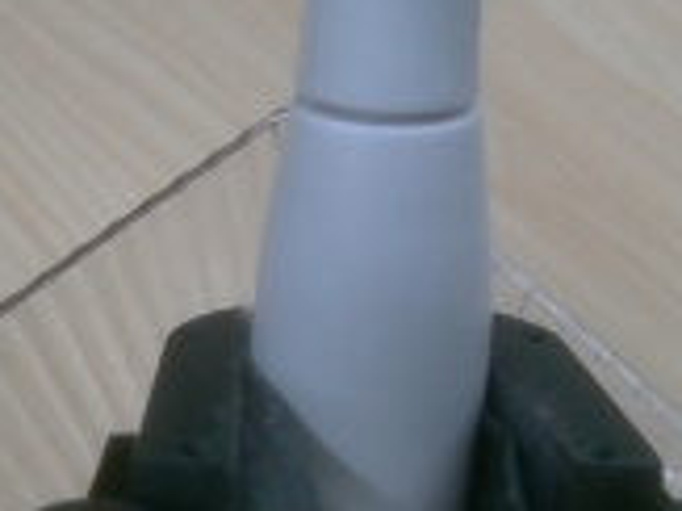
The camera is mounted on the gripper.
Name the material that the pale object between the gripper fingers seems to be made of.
Plastic
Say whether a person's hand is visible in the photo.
No
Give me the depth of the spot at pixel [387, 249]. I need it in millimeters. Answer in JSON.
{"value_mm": 82}
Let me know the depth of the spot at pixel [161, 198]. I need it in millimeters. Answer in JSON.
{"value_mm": 274}
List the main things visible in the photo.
Pale grey tapered object, dark gripper fingers, clear sheet, wood-grain surface
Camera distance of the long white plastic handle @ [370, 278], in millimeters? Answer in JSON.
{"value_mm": 82}
